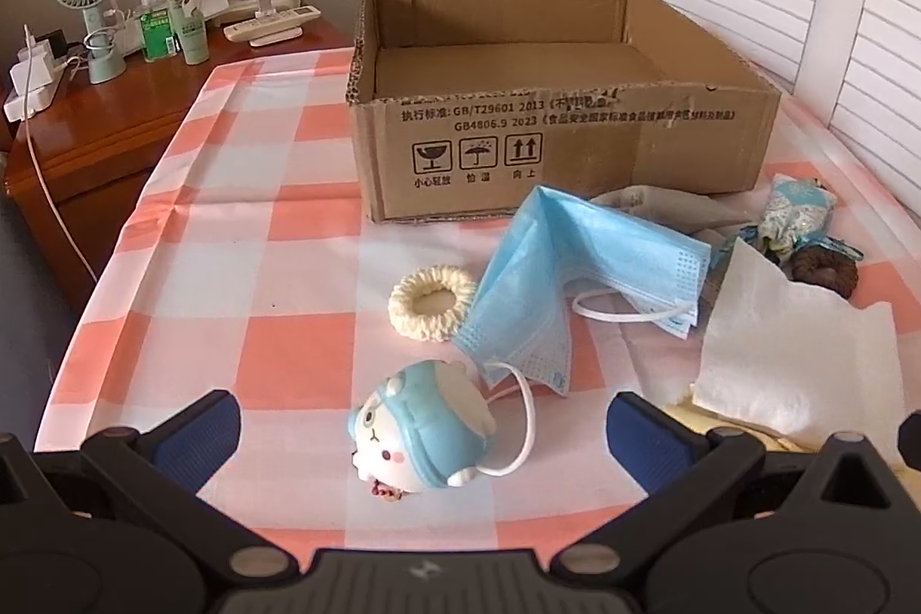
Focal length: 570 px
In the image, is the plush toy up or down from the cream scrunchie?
down

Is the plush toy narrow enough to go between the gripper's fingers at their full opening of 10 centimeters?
yes

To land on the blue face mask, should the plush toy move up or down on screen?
up

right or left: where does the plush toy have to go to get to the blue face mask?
right

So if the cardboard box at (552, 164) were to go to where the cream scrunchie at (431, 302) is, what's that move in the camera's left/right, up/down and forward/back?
left by 6.5 centimeters; down by 7.1 centimeters; back by 2.4 centimeters

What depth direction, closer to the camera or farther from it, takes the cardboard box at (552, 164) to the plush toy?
closer

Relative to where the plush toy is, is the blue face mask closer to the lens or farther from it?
farther

